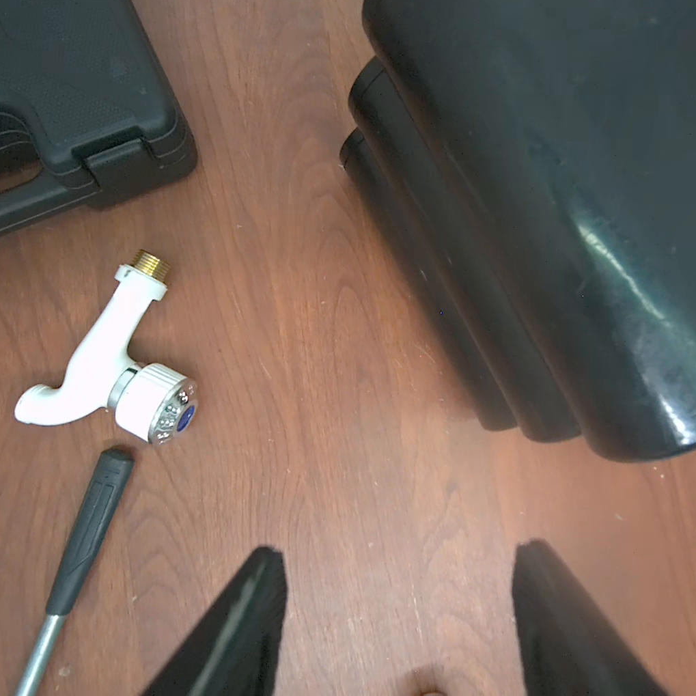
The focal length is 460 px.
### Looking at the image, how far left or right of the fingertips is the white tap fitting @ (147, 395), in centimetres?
Should be 13.8 cm left.

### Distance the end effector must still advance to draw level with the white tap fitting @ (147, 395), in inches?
About 5.4 in along the axis.

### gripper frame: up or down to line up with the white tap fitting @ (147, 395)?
Shift down.

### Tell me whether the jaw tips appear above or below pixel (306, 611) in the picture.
In the picture, the jaw tips are above pixel (306, 611).

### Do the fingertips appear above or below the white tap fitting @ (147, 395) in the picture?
The fingertips appear below the white tap fitting @ (147, 395) in the picture.

